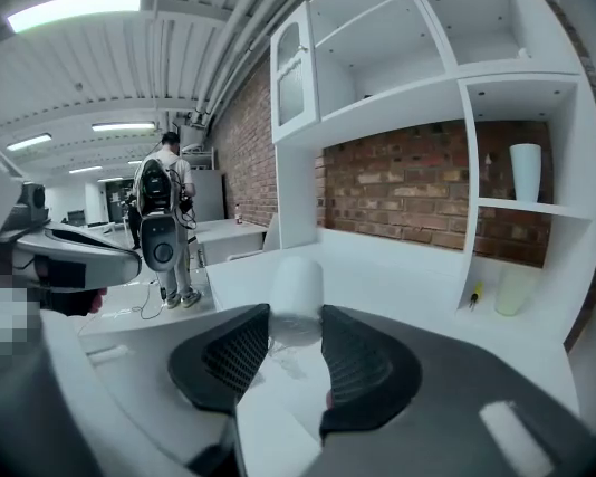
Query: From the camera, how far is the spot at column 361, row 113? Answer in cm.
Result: Roughly 41.3 centimeters
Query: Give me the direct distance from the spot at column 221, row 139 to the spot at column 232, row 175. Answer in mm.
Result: Roughly 902 millimeters
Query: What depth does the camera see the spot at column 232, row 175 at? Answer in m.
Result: Roughly 2.196 meters
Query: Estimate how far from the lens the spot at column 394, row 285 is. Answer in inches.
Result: Roughly 17.8 inches
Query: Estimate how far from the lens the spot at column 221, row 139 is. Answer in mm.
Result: Roughly 2427 millimeters
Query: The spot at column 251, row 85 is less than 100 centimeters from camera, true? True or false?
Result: False
